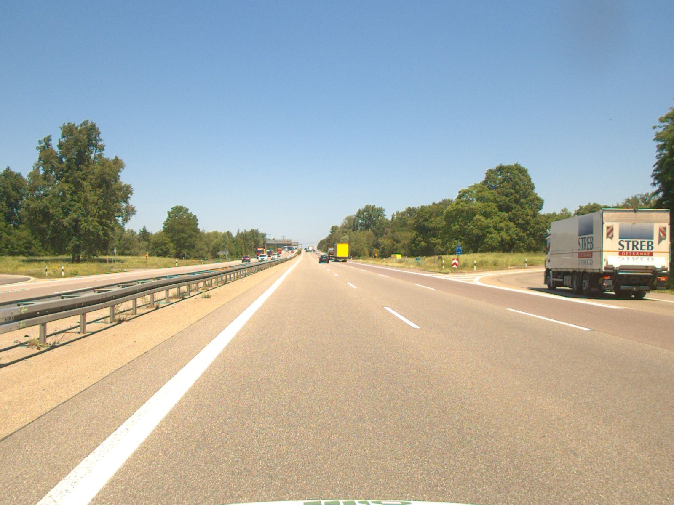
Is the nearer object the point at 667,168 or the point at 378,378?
the point at 378,378

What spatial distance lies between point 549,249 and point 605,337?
22464mm

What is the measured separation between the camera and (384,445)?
5569 millimetres

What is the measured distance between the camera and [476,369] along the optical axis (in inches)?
373

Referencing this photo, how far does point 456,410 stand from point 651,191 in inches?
2460

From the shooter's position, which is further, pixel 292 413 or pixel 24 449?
pixel 292 413

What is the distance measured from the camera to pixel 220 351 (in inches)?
426

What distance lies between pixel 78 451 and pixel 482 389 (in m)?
4.66

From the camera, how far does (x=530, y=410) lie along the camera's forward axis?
687cm

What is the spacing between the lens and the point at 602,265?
1080 inches

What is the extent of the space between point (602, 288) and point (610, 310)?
295 inches

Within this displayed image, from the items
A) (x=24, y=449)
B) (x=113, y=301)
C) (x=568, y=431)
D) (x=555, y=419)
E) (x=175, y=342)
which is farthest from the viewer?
(x=113, y=301)

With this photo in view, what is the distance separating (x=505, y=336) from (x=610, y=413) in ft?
21.6

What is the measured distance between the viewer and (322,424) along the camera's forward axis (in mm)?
6263

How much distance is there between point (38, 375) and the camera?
8.65 meters

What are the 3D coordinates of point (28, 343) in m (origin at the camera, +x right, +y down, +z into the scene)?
(-5.31, 1.50, 11.58)

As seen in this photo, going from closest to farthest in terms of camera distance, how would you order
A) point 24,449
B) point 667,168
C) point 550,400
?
point 24,449
point 550,400
point 667,168

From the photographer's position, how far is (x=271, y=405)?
6.95 m

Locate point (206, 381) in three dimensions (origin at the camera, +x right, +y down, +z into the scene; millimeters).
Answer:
(-1582, 1483, 8193)

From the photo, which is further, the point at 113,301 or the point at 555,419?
the point at 113,301

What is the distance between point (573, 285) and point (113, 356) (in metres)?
25.1

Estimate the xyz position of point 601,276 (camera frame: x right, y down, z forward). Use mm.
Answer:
(10666, 921, 27729)

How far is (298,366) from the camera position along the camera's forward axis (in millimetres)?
9446
